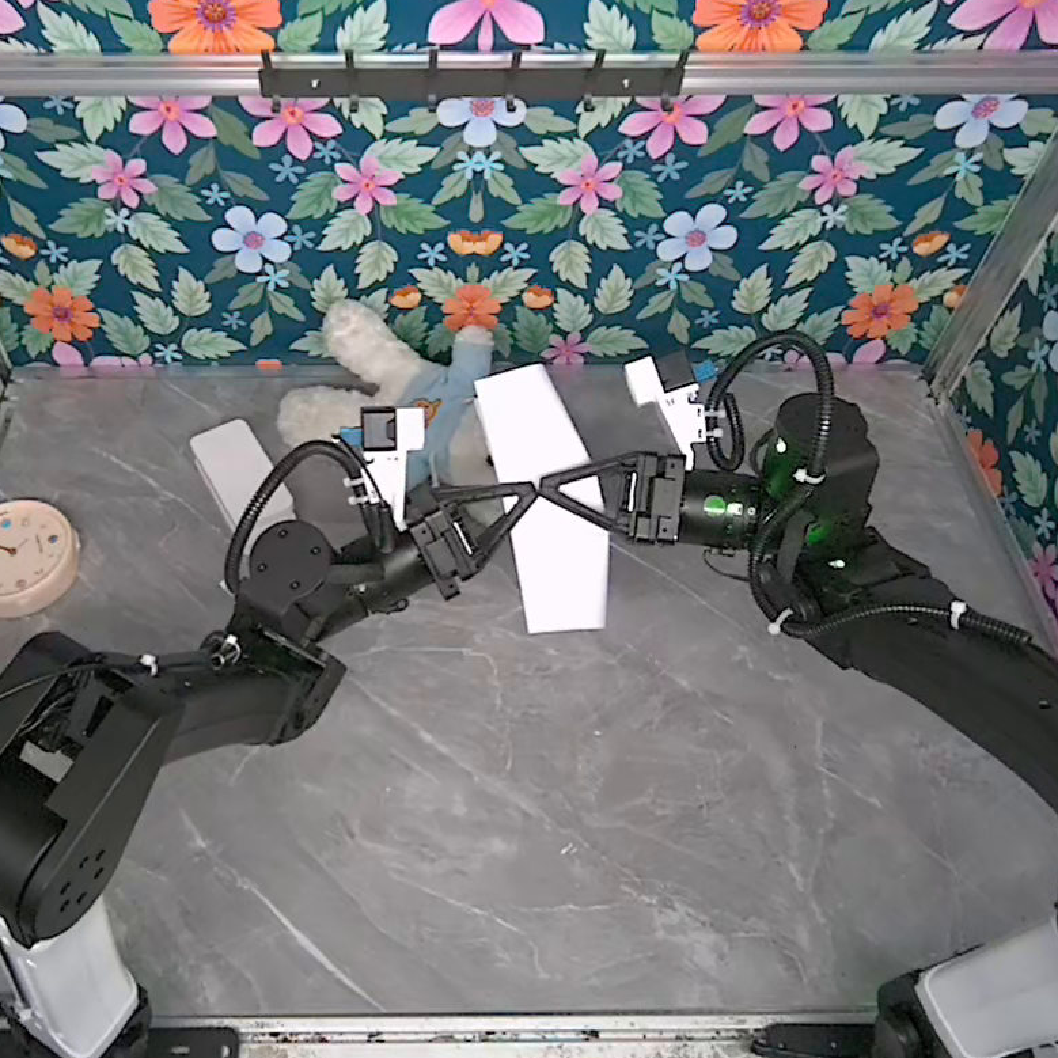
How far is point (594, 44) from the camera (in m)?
0.942
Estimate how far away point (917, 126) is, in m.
1.015
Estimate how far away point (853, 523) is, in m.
0.670
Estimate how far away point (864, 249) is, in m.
1.125
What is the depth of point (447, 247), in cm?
113.1
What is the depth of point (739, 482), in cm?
70.9
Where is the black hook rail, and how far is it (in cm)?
(351, 82), 93.5 cm
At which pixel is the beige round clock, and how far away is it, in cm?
(8, 557), 102.3 cm
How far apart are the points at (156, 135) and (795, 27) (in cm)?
63.0
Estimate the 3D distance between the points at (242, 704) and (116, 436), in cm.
63.3
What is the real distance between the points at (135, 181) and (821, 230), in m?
0.752
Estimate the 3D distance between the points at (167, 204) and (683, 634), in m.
0.709
